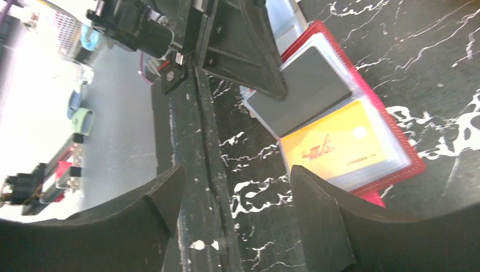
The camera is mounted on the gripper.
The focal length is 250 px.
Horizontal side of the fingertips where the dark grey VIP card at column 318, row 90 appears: right
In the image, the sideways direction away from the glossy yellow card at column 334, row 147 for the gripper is left.
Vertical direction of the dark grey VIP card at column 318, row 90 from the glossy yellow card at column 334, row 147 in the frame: up
